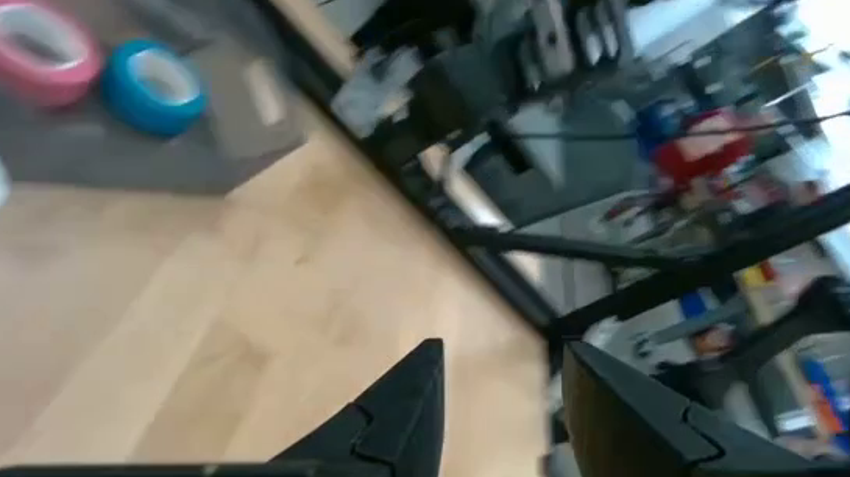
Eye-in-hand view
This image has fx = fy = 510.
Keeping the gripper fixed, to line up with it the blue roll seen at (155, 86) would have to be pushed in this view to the right.
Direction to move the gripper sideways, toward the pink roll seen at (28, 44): left.
